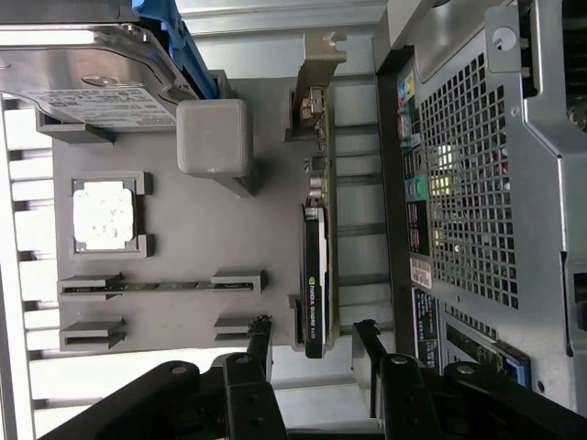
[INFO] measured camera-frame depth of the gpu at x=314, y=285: 20.7 cm
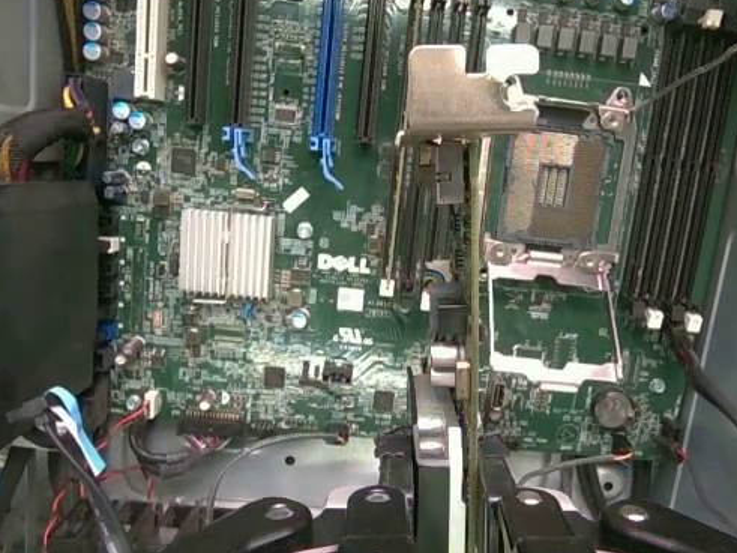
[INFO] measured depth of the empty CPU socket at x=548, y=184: 29.0 cm
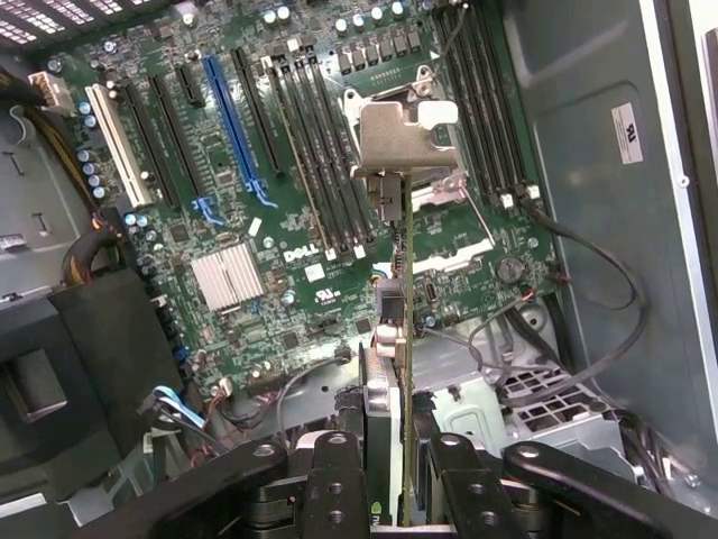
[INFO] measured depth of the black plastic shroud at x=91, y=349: 24.0 cm
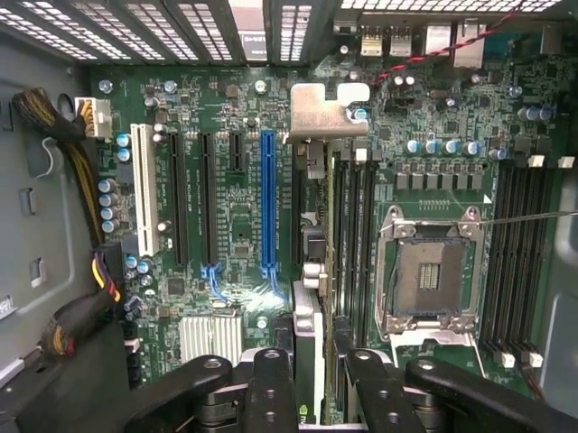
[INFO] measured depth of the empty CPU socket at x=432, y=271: 25.7 cm
